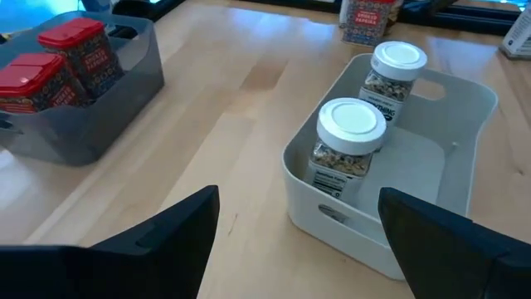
Q: Is the pale grey plastic bin at <423, 163> closest to the left or right edge of the photo?
A: Right
Q: Swinging the camera to the left, is the pale grey plastic bin at <423, 163> lost from view later or earlier than the middle of the current shot?
A: Earlier
Q: Hooking the tray at <65, 135> and towing it leftward across the picture would take it which way, toward the centre or away from the centre?
A: Away from the centre
